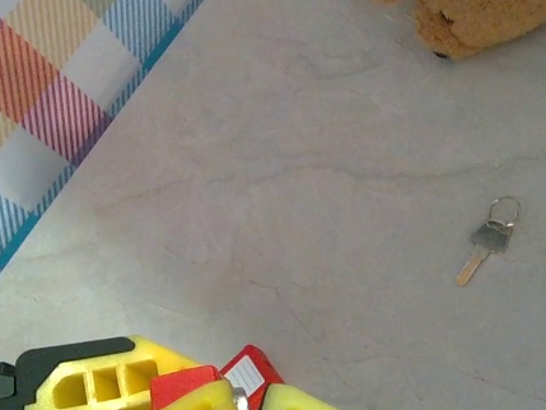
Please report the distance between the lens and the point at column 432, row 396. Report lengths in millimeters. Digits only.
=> 315
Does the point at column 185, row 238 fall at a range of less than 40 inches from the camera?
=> Yes
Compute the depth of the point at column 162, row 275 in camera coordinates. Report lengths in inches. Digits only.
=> 18.7
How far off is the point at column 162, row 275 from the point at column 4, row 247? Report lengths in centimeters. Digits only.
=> 31.3
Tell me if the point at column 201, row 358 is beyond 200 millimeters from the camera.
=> Yes
